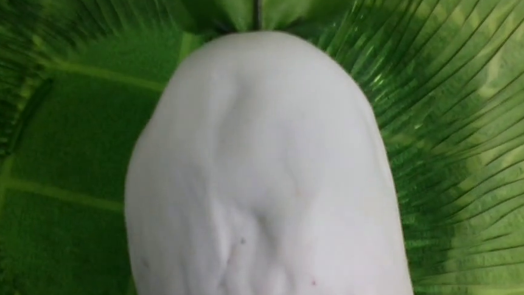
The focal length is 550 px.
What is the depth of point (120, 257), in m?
0.175
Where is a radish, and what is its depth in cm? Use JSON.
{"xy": [263, 216], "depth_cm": 9.6}
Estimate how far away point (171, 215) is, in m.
0.100
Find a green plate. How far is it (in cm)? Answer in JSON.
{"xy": [20, 68], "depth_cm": 17.7}
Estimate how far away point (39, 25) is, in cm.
17.6
